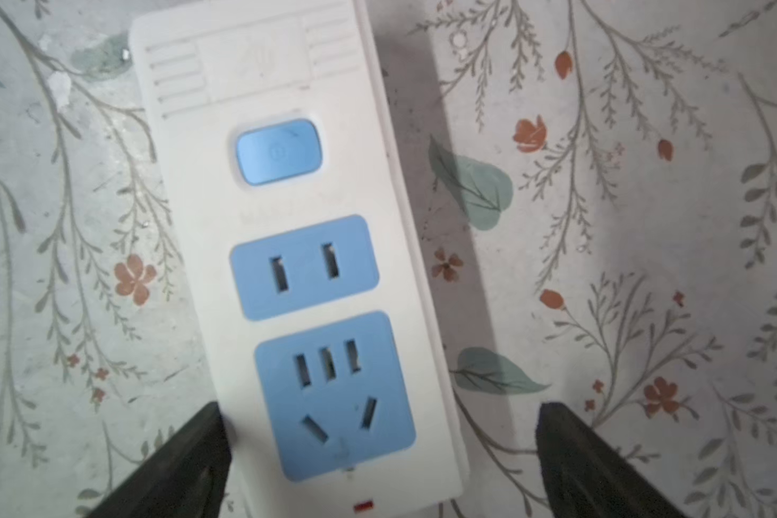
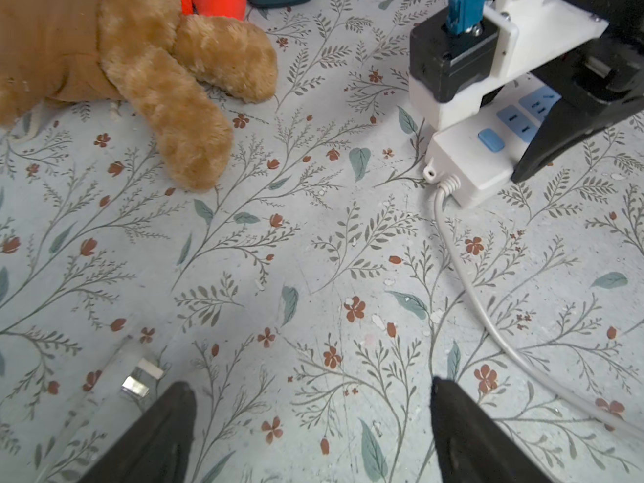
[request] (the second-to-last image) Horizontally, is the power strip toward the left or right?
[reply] left
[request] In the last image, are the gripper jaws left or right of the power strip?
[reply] left
